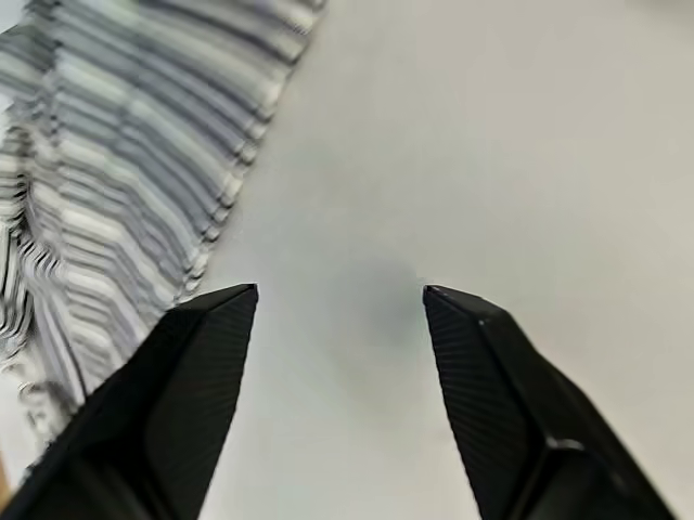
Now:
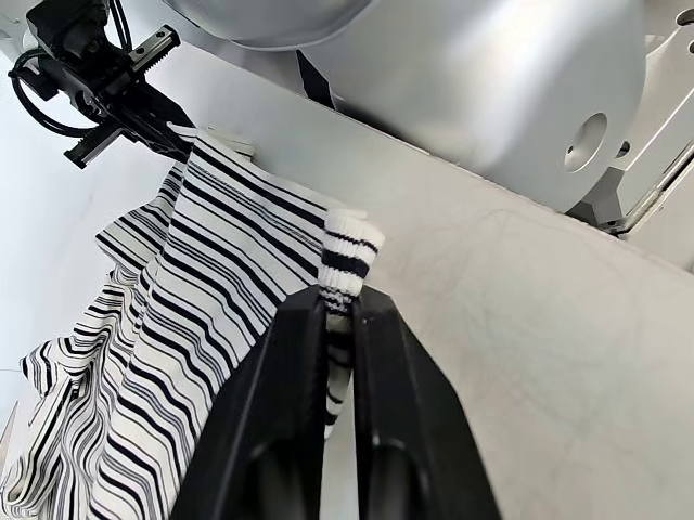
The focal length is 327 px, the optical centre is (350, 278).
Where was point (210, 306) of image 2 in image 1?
[151, 111]
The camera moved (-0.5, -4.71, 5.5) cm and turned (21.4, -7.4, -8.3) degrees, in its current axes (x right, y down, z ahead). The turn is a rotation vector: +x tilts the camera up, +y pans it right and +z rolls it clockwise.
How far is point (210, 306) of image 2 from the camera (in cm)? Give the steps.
Same point in image 1: (151, 111)
Lens distortion: small
With the camera's turn undone = (151, 111) rotated by (-21.4, 7.4, 8.3) degrees = (237, 232)
Disparity in y = 232 - 306 = -74 px
Pixels from centre = 232 - 278 = -46 px
Depth = (focal length * move down - pixels from centre * move ahead) / disparity = (327 * (-4.71) - (-46) * 5.5) / (-74) = (-1540.17 - (-253)) / (-74) = -1287.17 / (-74) = 17.4 cm
